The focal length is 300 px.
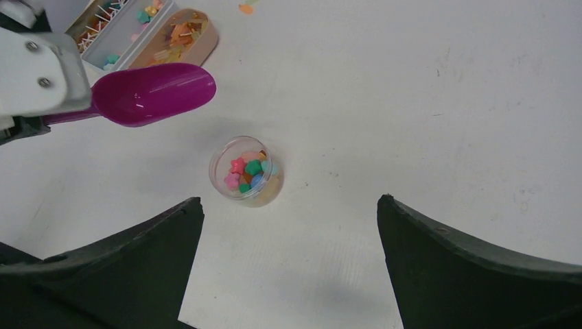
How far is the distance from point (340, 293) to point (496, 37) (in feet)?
1.338

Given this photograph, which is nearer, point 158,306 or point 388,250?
point 158,306

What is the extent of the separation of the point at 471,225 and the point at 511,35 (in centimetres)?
27.8

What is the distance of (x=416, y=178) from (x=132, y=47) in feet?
1.689

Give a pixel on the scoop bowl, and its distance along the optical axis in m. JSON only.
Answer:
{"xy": [154, 92], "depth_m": 0.325}

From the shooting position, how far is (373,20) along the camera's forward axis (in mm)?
479

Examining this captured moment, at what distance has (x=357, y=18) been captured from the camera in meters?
0.488

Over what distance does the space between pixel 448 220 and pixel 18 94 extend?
391mm

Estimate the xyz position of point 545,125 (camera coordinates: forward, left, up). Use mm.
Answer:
(351, -304, 49)

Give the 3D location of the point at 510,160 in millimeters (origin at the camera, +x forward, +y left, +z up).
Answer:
(346, -259, 8)

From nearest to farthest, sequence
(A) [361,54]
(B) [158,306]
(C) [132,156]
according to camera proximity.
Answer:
(B) [158,306] < (A) [361,54] < (C) [132,156]

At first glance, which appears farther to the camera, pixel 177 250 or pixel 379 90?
pixel 379 90

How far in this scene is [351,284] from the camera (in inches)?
13.45

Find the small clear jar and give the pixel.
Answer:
(247, 171)

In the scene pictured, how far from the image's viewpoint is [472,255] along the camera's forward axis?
2.93 inches

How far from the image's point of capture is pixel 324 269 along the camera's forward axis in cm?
35.6

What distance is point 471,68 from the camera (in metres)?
0.403

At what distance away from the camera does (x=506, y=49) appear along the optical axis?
1.314 feet

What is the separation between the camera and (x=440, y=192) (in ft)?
1.161
